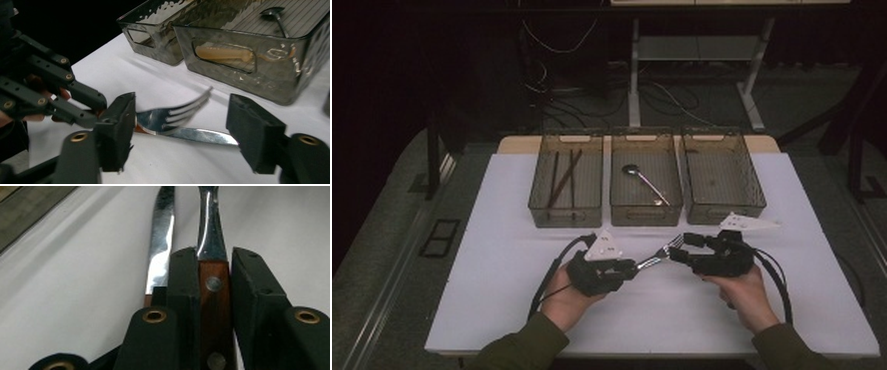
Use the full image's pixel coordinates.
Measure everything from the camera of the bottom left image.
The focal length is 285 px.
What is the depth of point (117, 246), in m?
0.193
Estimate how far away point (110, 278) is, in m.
0.180
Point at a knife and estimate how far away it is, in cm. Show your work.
Pixel: (161, 236)
Edge pixels: (151, 239), (172, 241)
Apparent span = √((172 - 151)² + (241 - 239)²) = 21 px
Real span ≈ 1.4 cm
Depth = focal length × real span / apparent span = 285 × 1.4 / 21 = 19.0 cm
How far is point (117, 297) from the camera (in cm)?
17.2
